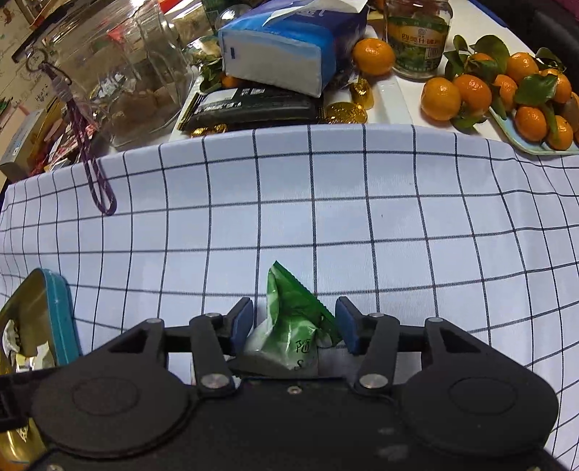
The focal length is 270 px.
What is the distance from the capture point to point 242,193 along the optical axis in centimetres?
20.7

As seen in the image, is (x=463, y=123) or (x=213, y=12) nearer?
(x=463, y=123)

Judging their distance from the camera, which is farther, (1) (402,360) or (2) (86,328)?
(2) (86,328)

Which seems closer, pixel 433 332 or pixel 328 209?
pixel 433 332

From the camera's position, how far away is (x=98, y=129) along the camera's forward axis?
253 millimetres

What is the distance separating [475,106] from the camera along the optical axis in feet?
0.640

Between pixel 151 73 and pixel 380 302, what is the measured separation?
0.297 metres

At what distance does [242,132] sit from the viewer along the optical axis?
192 mm

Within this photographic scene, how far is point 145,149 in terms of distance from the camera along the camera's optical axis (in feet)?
0.647

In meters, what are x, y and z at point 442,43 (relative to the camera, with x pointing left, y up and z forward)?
(-0.153, 0.204, 0.197)

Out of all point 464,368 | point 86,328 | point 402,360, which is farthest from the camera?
point 86,328

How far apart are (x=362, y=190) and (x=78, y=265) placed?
29.1 cm

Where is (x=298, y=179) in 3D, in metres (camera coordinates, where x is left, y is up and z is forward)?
(-0.002, 0.044, 0.202)

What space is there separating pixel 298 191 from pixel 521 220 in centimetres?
19.1

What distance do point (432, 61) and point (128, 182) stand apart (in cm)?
33.2

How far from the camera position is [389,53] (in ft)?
0.667

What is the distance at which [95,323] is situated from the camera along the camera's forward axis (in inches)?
7.61

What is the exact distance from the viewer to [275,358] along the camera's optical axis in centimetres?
12.3

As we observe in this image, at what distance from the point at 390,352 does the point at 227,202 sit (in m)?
0.174

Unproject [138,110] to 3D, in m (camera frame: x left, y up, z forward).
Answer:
(0.178, 0.143, 0.240)

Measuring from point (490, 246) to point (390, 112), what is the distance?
0.461 feet

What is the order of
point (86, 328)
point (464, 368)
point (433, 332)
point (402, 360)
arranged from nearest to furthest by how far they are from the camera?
point (464, 368), point (433, 332), point (402, 360), point (86, 328)

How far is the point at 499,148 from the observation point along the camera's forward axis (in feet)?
0.626
